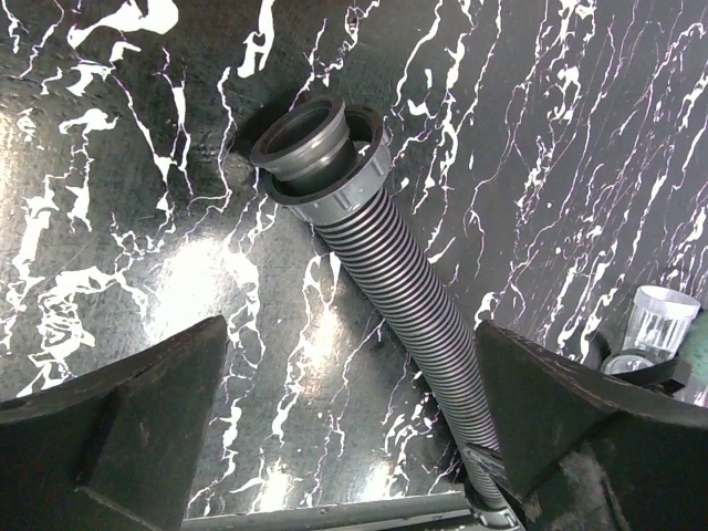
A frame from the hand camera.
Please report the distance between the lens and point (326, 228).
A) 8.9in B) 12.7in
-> A
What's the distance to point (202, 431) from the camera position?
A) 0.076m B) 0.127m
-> B
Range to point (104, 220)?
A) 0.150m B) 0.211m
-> B
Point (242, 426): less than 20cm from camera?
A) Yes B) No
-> B
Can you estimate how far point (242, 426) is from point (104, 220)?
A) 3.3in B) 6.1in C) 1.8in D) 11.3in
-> B
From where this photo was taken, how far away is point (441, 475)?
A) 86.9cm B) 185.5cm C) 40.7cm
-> C
